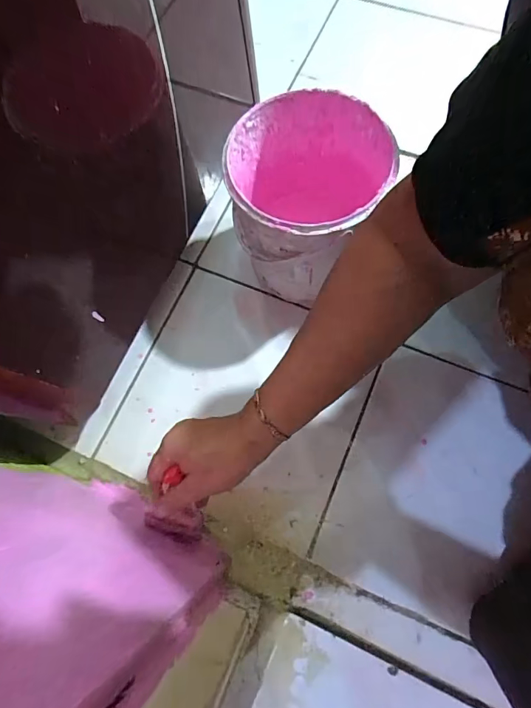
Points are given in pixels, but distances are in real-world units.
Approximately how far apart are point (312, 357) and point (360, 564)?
0.955 ft

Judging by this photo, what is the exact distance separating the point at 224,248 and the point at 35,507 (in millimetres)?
382

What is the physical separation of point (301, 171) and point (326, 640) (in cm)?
55.1

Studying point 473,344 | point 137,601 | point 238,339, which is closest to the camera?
point 137,601

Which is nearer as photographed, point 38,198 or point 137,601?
point 137,601

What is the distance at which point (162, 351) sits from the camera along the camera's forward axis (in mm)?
575

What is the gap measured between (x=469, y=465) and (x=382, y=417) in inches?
4.57

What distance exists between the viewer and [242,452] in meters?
0.351

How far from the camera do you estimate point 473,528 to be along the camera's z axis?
47.0 cm

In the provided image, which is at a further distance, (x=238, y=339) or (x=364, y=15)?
(x=364, y=15)

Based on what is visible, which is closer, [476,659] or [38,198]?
[476,659]

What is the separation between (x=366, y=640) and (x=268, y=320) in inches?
15.88

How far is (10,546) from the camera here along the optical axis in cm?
28.0

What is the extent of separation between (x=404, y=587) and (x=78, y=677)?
39.0 cm

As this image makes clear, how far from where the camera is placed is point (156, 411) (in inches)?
21.74

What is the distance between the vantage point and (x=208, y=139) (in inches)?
30.48

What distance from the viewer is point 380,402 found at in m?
0.525

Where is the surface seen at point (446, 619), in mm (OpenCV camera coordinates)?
(202, 291, 450)

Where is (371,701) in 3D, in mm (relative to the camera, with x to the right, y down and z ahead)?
(112, 356, 427)

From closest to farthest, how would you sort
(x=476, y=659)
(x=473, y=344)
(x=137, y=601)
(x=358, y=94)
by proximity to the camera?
(x=137, y=601) → (x=476, y=659) → (x=473, y=344) → (x=358, y=94)

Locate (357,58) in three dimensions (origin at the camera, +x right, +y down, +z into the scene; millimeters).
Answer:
(200, -632, 856)

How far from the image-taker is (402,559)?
18.76 inches

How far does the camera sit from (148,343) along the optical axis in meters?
0.564
